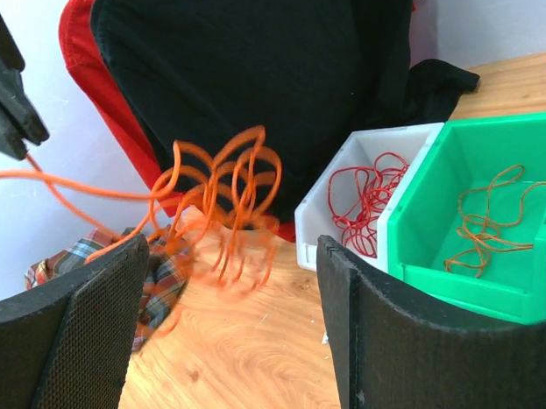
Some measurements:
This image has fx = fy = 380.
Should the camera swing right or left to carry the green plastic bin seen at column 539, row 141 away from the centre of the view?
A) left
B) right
A
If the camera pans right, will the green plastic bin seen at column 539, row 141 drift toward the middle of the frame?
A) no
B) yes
B
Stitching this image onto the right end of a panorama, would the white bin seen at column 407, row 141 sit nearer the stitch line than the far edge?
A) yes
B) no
B
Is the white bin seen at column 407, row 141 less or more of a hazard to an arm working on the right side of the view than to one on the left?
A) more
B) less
A
